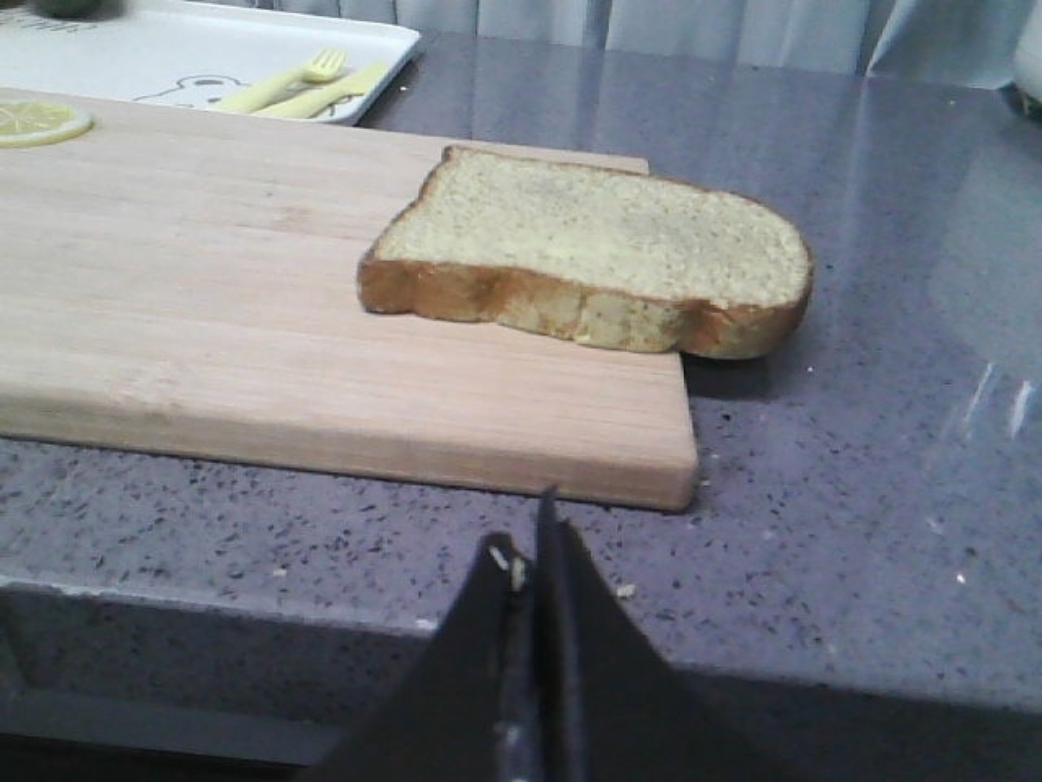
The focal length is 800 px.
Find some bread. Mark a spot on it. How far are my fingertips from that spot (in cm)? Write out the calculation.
Where the fingertips would meet: pixel (536, 592), depth: about 11.7 cm
Bread: pixel (588, 253), depth: about 25.9 cm
Ahead = object depth - fingertip depth = 25.9 - 11.7 = 14.2 cm
Right of the fingertips: about 2.1 cm
Down from the fingertips: about -7.0 cm
Straight-line distance = sqrt(ahead^2 + right^2 + down^2) = sqrt(14.2^2 + 2.1^2 + (-7.0)^2) = 16.0 cm
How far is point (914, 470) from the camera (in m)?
0.235
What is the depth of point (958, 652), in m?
0.180
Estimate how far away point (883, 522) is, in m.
0.215
